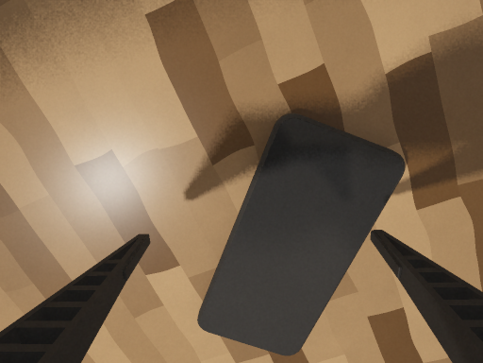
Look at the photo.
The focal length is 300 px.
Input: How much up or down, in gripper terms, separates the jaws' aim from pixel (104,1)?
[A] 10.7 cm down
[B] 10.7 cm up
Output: B
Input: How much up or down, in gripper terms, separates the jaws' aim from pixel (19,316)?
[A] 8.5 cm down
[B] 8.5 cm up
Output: A
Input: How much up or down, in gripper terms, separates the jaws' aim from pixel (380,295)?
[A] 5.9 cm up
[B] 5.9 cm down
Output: B
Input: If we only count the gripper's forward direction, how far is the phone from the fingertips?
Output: 2.3 cm
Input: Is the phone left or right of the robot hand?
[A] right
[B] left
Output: A
